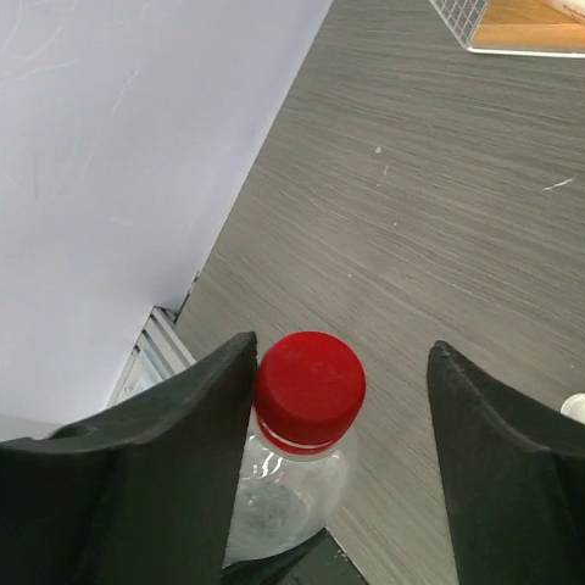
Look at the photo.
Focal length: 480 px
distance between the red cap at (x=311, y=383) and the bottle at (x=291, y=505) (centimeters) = 9.9
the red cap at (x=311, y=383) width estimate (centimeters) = 2.9
